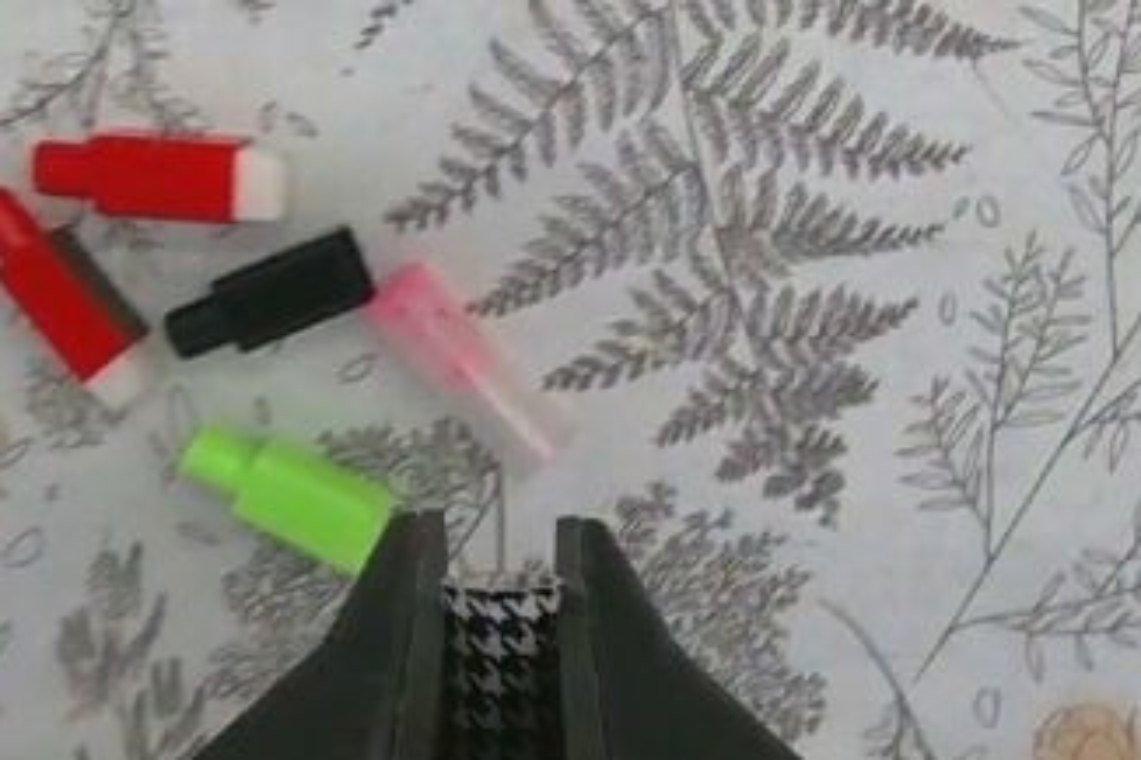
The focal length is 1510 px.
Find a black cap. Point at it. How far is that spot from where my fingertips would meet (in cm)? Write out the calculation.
Where the fingertips would meet: pixel (513, 542), depth ≈ 14.9 cm
Black cap: pixel (306, 285), depth ≈ 24.1 cm
Ahead = object depth - fingertip depth = 24.1 - 14.9 = 9.2 cm
Right of the fingertips ≈ -3.5 cm
Down from the fingertips ≈ -2.9 cm
Total distance = √(ahead² + right² + down²) = √(9.2² + (-3.5)² + (-2.9)²) = 10.3 cm
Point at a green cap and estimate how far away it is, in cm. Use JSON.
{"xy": [306, 502], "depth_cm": 24.8}
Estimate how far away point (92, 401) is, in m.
0.258
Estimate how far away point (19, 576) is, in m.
0.267
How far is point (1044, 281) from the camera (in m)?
0.242
